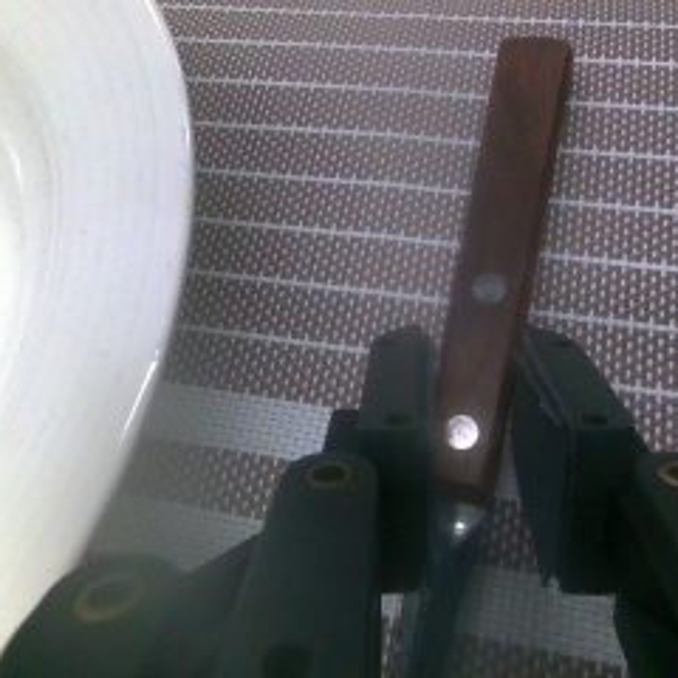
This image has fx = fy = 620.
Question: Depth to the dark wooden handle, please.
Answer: 126 mm

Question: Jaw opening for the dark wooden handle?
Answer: 11 mm

